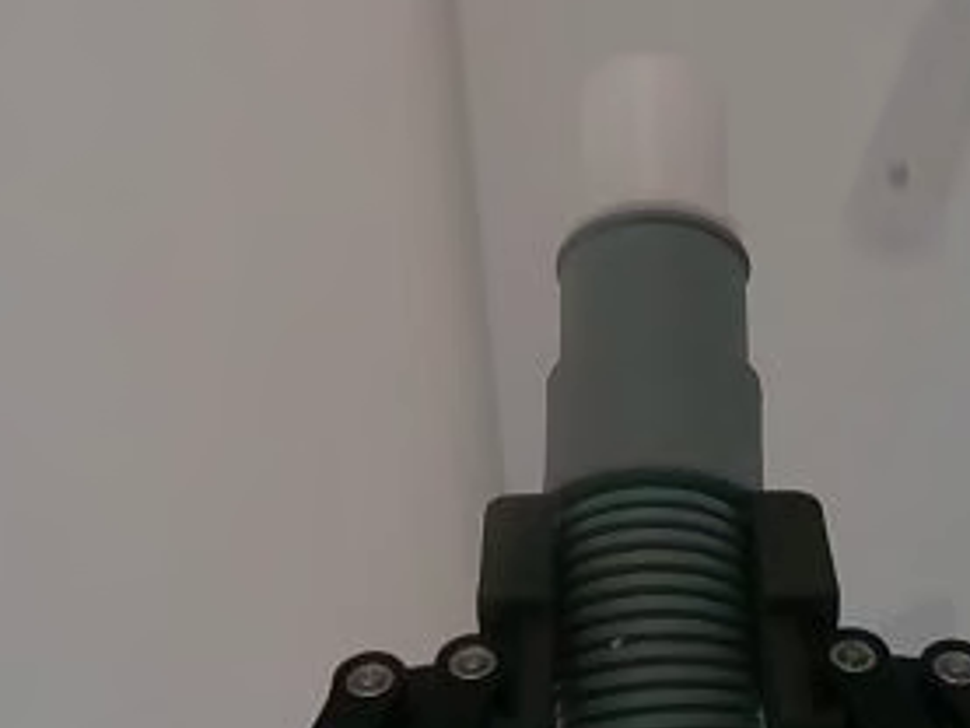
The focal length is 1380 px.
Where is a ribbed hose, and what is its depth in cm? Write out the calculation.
Location: (660, 722)
Endpoints: (562, 661), (751, 651)
Span in the image = √((751 − 562)² + (661 − 651)²) = 189 px
Real span ≈ 2.1 cm
Depth = focal length × real span / span in the image = 1380 × 2.1 / 189 = 15.3 cm
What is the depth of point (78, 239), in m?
0.396
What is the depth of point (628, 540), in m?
0.155
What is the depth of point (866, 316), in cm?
30.4
